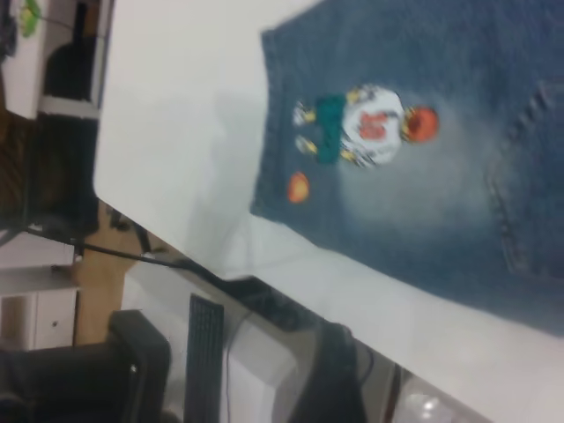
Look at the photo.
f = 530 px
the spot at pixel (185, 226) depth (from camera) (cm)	62.2
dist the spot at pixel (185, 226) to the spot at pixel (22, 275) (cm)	266.6
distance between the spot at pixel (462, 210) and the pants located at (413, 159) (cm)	4.9
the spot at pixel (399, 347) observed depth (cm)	41.1
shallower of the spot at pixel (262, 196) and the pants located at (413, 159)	pants located at (413, 159)
